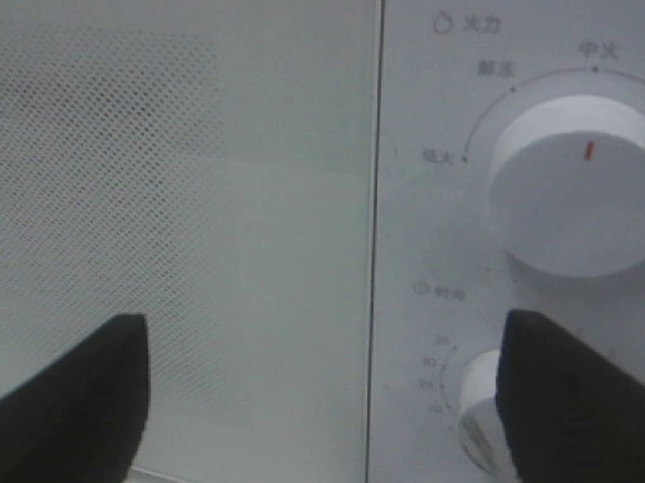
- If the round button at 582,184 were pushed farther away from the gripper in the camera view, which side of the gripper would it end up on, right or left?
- Right
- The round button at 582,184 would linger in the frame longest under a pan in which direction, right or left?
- Right
